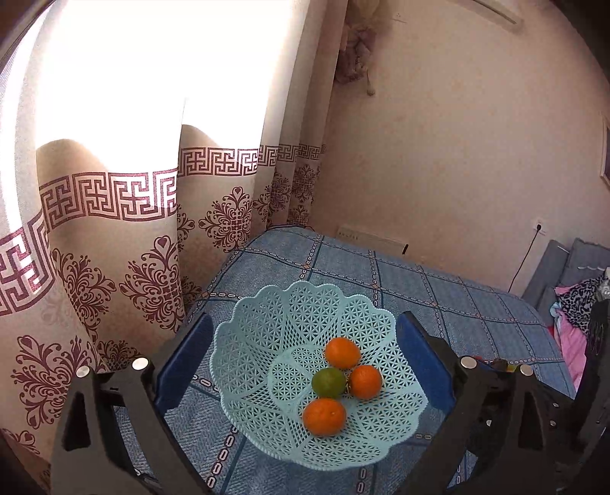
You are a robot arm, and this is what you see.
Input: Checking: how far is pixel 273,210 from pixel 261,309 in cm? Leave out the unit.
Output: 48.0
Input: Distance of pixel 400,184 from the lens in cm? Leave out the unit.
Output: 113.7
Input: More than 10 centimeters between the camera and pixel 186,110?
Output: yes
